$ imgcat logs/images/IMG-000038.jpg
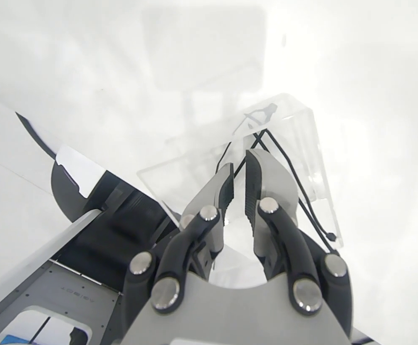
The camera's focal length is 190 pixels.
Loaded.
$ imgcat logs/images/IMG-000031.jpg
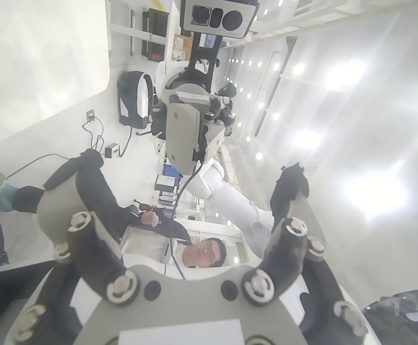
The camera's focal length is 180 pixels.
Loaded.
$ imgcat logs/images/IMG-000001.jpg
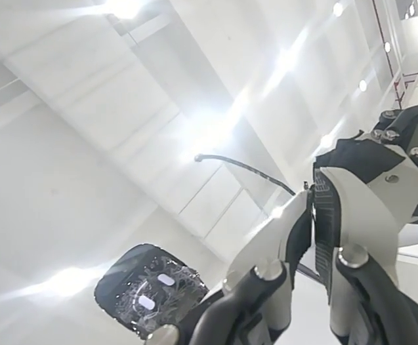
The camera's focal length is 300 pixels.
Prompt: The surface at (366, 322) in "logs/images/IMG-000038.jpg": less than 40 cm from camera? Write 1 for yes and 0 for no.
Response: 1

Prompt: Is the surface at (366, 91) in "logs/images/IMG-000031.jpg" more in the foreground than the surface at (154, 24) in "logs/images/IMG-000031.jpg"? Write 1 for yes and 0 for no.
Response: 0

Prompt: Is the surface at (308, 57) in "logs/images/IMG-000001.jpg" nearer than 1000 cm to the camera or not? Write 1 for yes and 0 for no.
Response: 1

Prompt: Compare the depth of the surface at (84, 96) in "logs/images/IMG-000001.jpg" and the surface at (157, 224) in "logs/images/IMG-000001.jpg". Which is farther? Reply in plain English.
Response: The surface at (157, 224) in "logs/images/IMG-000001.jpg" is more distant.

